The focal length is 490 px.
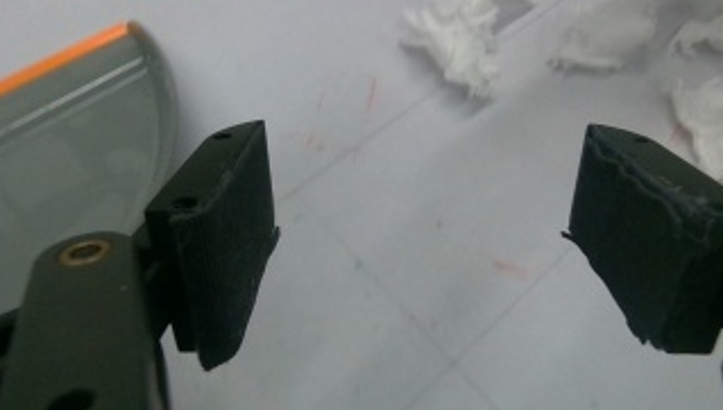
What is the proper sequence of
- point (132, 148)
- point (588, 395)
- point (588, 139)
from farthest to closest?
point (132, 148), point (588, 395), point (588, 139)

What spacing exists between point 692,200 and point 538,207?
0.120 m

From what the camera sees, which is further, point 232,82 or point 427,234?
point 232,82

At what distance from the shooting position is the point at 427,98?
22.5 centimetres

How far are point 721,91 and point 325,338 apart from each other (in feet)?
0.669

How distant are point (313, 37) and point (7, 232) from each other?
158mm

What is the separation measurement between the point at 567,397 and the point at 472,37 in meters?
0.158

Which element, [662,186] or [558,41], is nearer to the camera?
[662,186]

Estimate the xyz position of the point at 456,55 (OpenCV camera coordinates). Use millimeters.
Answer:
(43, -68, 221)

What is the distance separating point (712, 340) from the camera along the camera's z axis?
79 mm

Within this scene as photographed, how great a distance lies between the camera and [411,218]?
0.196 meters

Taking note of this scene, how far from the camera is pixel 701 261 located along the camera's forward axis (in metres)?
0.073

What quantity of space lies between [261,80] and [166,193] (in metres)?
0.166

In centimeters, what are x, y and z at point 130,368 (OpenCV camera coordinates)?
(-2.7, 1.9, 5.8)

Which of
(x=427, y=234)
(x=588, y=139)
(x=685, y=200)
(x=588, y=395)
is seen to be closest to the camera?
(x=685, y=200)

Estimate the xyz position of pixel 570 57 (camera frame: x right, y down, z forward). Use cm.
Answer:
(9.9, -7.0, 22.6)

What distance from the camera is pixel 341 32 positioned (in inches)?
9.82

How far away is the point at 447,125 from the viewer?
0.217 metres

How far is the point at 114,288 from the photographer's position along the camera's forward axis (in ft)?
0.232

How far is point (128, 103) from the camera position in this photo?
0.764 ft

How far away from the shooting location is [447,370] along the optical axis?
0.550 feet

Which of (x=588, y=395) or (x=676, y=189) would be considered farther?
(x=588, y=395)

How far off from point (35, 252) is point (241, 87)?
10.9cm
